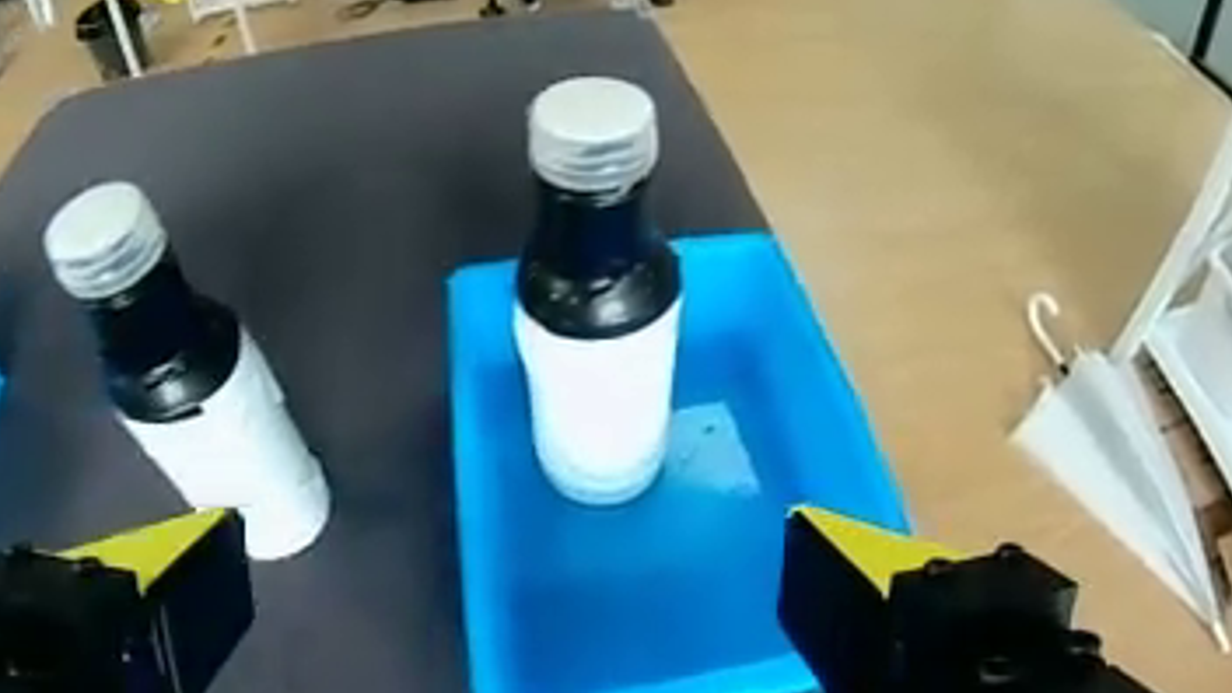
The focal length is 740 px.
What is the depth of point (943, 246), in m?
1.555
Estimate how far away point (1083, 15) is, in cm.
247.5
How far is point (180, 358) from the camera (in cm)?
24.3
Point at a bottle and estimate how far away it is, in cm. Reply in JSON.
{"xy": [194, 390], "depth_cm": 24.6}
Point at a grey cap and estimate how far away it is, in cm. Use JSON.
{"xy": [593, 127], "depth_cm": 22.3}
